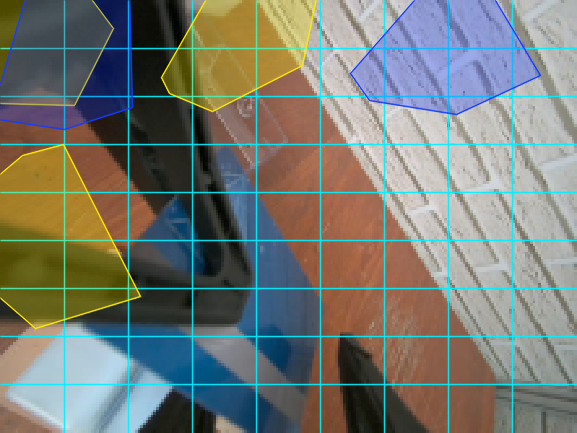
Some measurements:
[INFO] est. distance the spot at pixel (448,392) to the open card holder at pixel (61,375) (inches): 21.0
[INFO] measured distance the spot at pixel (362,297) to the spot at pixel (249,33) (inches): 16.8
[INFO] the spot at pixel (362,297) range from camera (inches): 14.5
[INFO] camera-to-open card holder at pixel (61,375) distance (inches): 6.4
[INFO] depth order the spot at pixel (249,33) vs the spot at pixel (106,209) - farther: spot at pixel (249,33)
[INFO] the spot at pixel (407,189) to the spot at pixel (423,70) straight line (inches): 6.9
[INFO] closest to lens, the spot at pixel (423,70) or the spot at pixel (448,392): spot at pixel (423,70)
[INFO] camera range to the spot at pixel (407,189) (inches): 17.2
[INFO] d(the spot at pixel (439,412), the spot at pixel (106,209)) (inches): 20.9
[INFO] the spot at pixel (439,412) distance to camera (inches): 15.6
